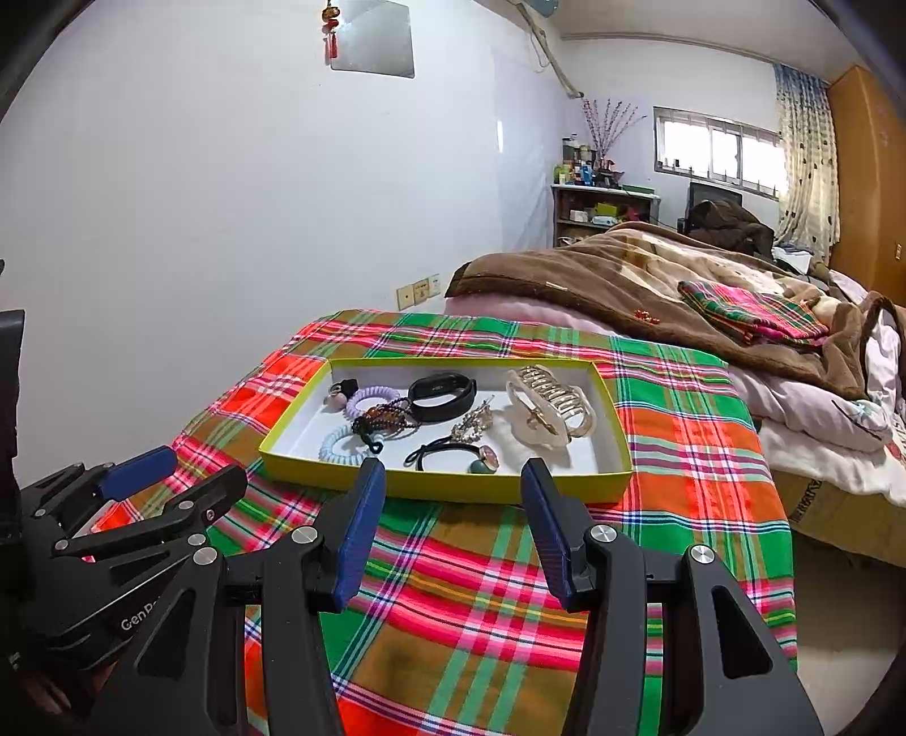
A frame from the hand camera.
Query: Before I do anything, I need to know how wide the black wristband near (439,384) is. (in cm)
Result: Roughly 6.7 cm.
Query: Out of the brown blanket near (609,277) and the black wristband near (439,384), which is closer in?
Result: The black wristband.
